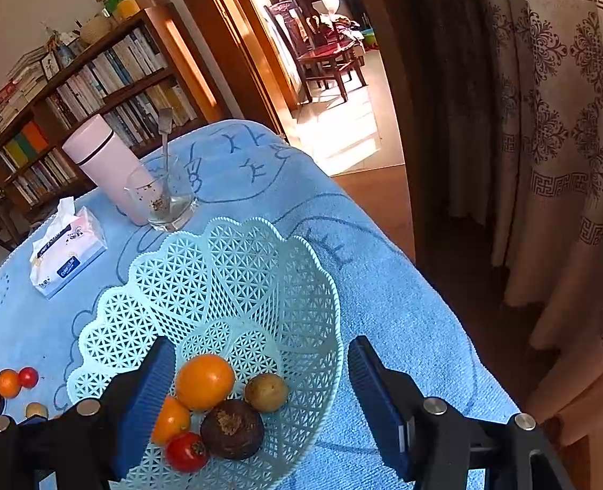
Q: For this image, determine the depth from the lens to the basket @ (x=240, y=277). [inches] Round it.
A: approx. 10 in
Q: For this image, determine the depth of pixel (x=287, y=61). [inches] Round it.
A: approx. 95 in
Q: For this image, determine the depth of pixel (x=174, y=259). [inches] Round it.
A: approx. 10 in
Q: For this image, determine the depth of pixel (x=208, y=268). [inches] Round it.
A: approx. 10 in
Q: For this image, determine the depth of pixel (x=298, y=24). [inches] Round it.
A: approx. 94 in
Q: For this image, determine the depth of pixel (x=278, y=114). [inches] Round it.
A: approx. 57 in
